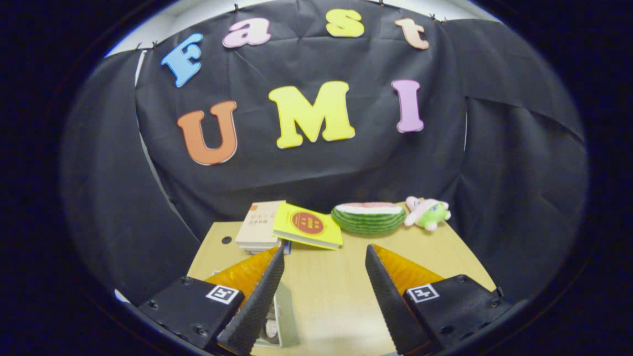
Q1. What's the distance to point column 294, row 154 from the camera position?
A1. Depth: 82.0 centimetres.

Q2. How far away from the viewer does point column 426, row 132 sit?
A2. Roughly 81.3 centimetres from the viewpoint.

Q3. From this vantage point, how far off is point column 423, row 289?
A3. 6.5 centimetres.

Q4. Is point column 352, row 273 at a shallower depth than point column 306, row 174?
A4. Yes

